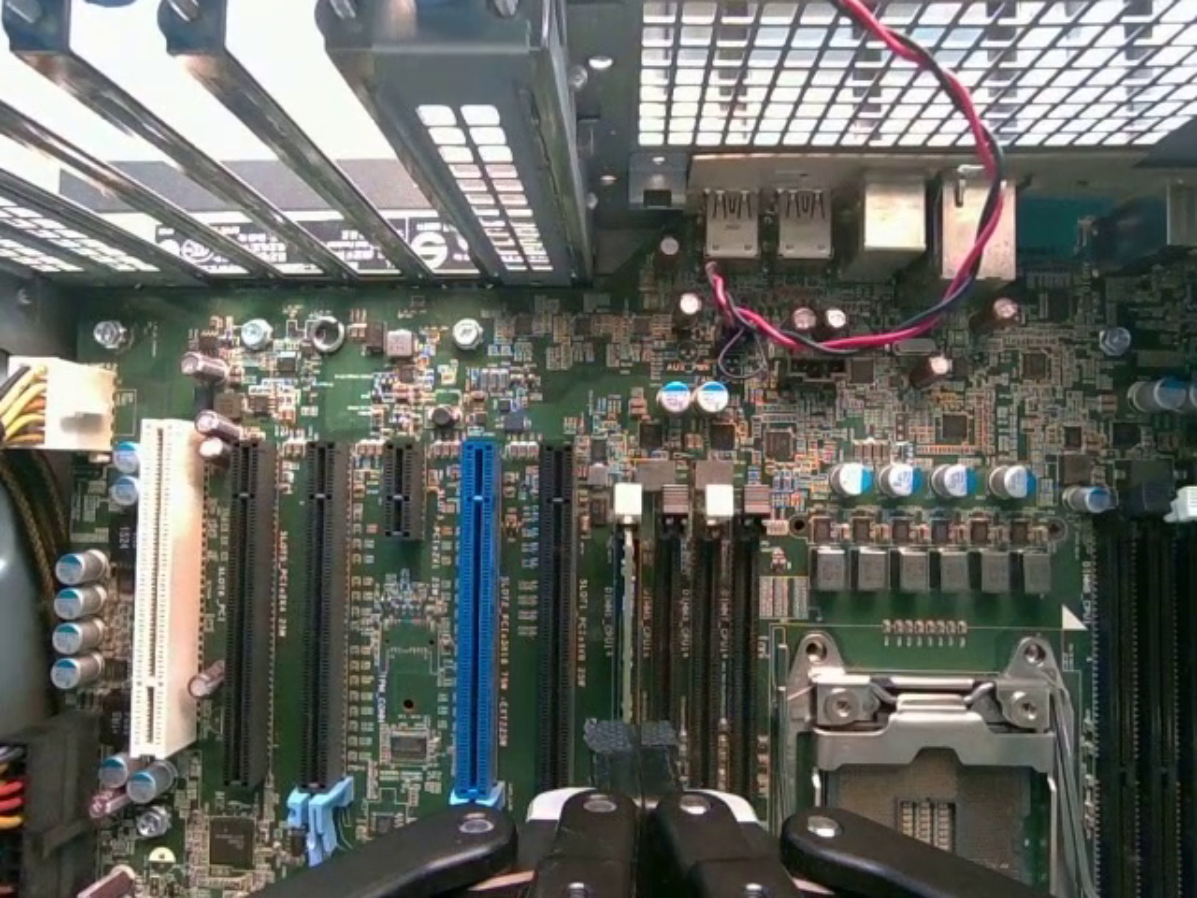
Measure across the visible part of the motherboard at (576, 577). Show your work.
Physical size ~ 26.1 cm
Edge pixels: (115, 581), (1095, 573)
Size in the image = sqrt((1095 - 115)**2 + (581 - 573)**2) = 980 px
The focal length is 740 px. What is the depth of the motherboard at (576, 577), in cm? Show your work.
Depth = focal length * physical size / size in the image = 740 * 26.1 / 980 = 19.7 cm
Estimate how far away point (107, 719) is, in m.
0.194
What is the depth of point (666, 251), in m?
0.184
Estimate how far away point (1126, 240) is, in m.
0.184
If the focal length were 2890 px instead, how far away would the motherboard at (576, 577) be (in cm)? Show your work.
Depth = focal length * physical size / size in the image = 2890 * 26.1 / 980 = 77.0 cm
